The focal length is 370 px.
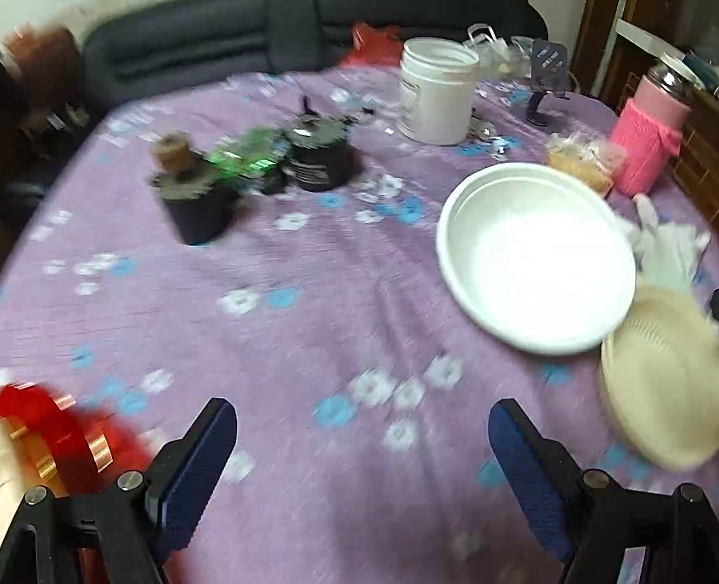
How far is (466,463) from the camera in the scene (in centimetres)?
20.7

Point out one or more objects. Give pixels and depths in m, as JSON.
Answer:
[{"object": "red bowl", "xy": [58, 438], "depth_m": 0.157}, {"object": "white bowl", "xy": [536, 256], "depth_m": 0.278}]

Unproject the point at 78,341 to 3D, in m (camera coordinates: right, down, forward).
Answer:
(-0.241, 0.040, 0.249)

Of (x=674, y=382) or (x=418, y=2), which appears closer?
(x=674, y=382)

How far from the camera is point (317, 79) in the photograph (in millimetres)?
482

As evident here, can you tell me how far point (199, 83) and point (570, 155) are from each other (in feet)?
4.060

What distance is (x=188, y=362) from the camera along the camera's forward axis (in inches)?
9.64

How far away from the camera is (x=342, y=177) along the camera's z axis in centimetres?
34.3

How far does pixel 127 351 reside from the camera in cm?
24.7

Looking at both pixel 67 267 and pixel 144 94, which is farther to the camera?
pixel 144 94

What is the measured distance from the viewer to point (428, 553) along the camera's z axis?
0.175 metres

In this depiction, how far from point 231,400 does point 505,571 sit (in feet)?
0.691

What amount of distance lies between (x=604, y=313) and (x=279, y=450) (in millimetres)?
234

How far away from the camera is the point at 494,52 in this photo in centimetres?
92.7

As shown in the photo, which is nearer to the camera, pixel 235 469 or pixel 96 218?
pixel 235 469

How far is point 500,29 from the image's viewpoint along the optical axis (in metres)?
1.071

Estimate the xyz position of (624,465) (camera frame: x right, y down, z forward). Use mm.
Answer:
(191, 124, 194)

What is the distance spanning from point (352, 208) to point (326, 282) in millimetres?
86
